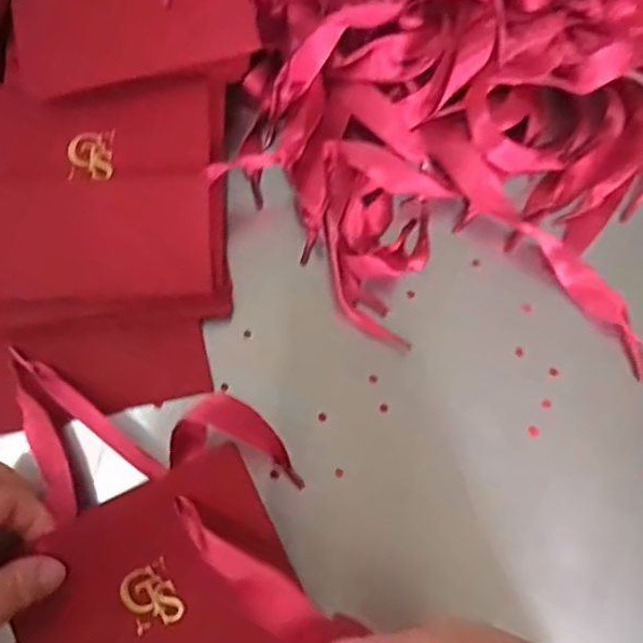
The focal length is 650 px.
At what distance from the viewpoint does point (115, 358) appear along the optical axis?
392 mm

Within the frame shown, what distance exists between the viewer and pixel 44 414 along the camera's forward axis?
346mm

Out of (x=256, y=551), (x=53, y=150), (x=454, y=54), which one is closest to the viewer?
(x=256, y=551)

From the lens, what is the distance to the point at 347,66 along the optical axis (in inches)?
16.11

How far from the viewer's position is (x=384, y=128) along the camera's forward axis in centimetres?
41.3

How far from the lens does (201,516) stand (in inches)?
12.44

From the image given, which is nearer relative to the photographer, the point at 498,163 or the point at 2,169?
the point at 2,169

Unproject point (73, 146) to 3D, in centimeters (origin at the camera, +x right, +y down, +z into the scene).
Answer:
(-14.9, -10.5, 36.4)

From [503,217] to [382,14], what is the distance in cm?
14.4

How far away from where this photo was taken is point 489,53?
403 millimetres

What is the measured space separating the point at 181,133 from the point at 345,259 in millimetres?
126

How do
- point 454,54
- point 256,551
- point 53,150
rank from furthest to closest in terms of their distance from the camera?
point 454,54 → point 53,150 → point 256,551

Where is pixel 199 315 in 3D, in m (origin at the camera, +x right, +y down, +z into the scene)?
(-0.074, -0.004, 0.374)

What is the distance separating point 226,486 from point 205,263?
0.123 metres

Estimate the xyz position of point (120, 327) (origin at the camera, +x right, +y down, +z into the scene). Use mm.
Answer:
(-122, 3, 374)

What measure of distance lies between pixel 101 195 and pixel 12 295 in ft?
0.256

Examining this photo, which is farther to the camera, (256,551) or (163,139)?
(163,139)

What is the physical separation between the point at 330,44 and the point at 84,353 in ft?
0.804

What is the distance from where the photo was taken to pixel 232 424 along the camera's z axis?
0.339 meters

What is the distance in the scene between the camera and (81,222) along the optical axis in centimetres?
35.9

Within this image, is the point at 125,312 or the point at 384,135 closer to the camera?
the point at 125,312

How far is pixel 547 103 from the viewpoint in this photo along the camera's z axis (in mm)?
451

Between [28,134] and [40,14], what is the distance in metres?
0.069
